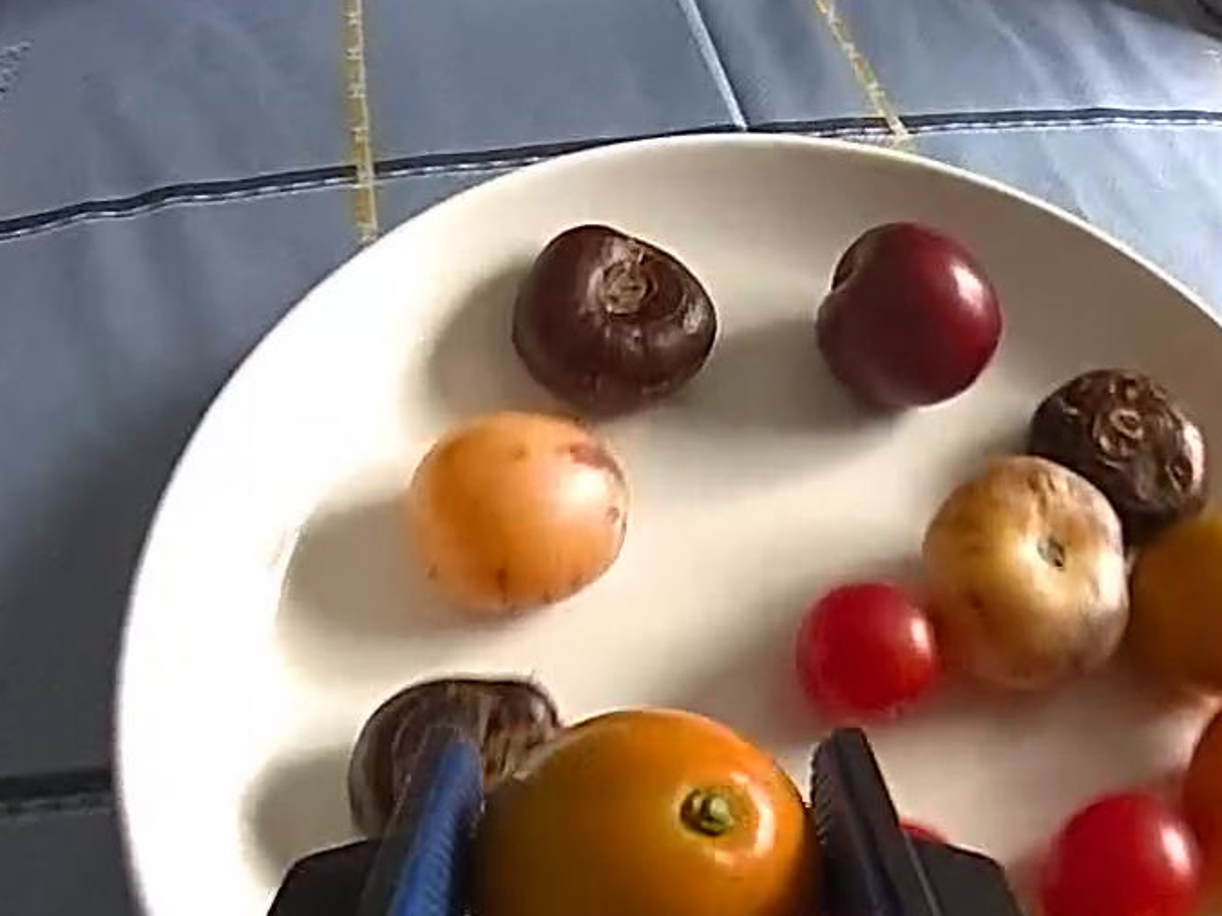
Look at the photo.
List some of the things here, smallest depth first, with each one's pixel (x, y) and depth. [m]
1. brown chestnut: [509, 721], 0.179 m
2. red cherry tomato: [868, 652], 0.193 m
3. brown chestnut: [1119, 429], 0.223 m
4. brown chestnut: [607, 319], 0.227 m

